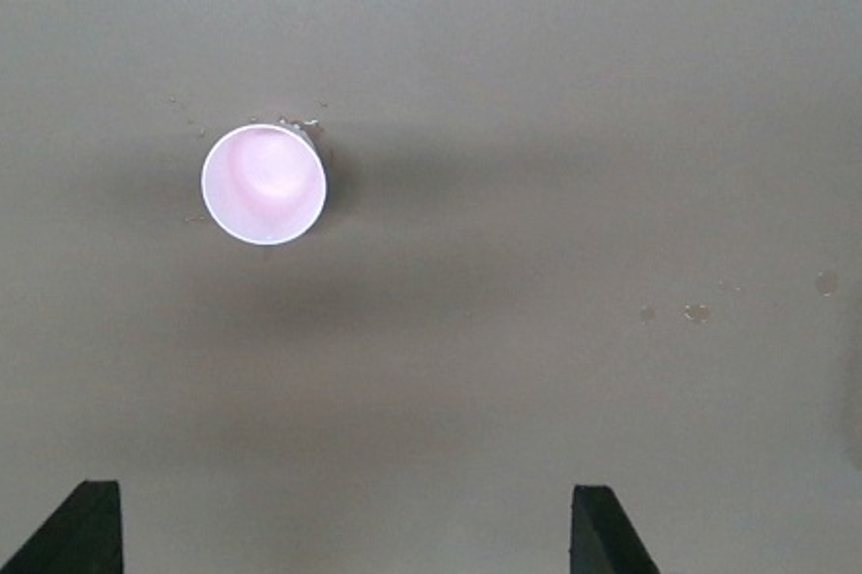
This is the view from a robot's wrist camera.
Do we move right or left to line up with the pink cup?
Left
How far ahead of the fingertips is the pink cup, measured along the gripper's pointing direction?
14.6 inches
how about the pink cup, up or down from the gripper axis in the gripper cam?
Up
